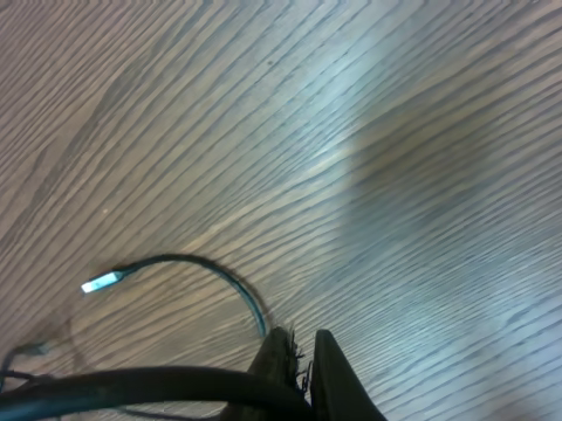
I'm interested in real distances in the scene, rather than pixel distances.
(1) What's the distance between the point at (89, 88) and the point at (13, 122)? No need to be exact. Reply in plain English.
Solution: The estimated distance from the point at (13, 122) to the point at (89, 88) is 7 centimetres.
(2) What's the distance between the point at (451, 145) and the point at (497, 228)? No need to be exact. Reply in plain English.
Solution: The estimated distance from the point at (497, 228) to the point at (451, 145) is 6 centimetres.
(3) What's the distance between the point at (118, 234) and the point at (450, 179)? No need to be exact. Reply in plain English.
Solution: The estimated distance from the point at (450, 179) to the point at (118, 234) is 25 centimetres.
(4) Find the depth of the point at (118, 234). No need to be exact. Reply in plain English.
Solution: The point at (118, 234) lies at roughly 30 centimetres from the camera.
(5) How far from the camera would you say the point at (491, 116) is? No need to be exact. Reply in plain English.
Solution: The estimated depth of the point at (491, 116) from the camera is 22 centimetres.
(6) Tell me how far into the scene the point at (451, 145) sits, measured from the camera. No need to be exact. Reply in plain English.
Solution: Looking through the camera, the point at (451, 145) is about 23 centimetres away.
